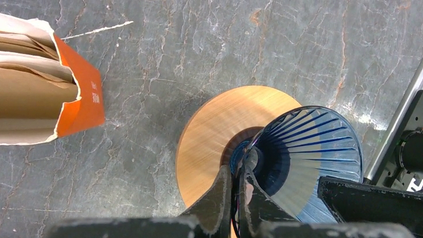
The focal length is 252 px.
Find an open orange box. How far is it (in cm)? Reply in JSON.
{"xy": [79, 104], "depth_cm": 13.2}
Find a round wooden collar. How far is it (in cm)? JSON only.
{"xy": [221, 127], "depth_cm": 17.9}
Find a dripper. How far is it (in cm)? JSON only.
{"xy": [314, 145], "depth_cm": 18.0}
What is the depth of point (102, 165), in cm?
25.0
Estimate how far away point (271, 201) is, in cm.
9.2
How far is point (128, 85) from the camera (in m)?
0.25
